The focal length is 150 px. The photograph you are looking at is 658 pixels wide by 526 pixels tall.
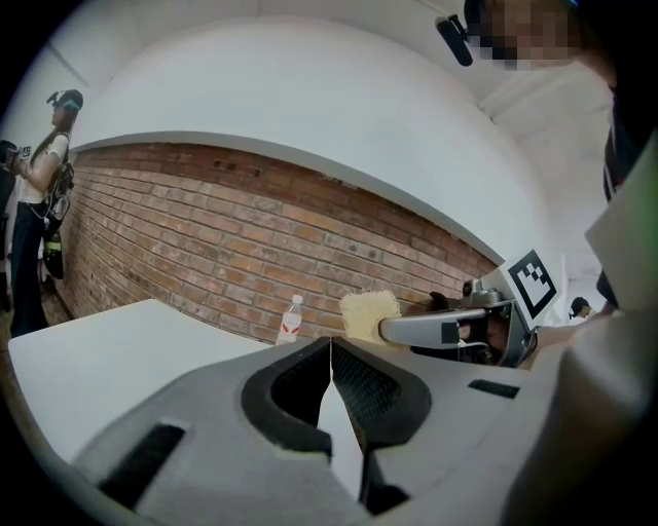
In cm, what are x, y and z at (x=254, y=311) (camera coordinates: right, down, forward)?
(-27.3, 18.4, 52.5)

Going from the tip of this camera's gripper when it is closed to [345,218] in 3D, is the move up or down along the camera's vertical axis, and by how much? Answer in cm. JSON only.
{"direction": "up", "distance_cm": 22.3}

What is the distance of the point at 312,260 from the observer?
22.20 inches

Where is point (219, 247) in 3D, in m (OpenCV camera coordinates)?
(-0.404, -0.055, 0.504)

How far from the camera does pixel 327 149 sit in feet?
1.406

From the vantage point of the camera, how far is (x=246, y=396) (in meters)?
0.042

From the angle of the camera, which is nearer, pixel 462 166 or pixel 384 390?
pixel 384 390

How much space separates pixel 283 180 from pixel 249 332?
1.954 ft

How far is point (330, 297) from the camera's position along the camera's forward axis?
0.575 metres

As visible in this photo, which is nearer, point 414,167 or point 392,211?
point 414,167

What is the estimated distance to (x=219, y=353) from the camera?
0.373m

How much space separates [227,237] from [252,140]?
1.154 feet

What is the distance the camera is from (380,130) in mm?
456

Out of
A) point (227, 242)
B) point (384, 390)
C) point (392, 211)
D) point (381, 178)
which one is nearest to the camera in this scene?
point (384, 390)

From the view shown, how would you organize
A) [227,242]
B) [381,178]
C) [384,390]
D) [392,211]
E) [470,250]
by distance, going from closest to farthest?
[384,390]
[381,178]
[227,242]
[392,211]
[470,250]

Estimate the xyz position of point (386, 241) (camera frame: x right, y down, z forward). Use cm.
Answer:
(23.6, -8.3, 61.5)

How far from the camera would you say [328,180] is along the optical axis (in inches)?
22.60

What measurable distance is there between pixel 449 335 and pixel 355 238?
0.507m

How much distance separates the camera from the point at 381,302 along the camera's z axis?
6.44 inches

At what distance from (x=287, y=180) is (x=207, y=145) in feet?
1.419

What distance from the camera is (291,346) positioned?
0.091m

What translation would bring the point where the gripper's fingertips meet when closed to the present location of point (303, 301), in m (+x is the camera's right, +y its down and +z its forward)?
(-0.100, 0.093, 0.448)

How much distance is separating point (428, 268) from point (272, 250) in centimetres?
68.0

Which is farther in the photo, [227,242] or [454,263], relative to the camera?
[454,263]

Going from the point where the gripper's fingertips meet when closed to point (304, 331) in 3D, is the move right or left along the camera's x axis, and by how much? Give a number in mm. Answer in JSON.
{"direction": "left", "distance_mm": 99}

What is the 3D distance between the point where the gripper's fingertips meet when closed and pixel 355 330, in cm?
5.1

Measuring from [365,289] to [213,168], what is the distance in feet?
2.615
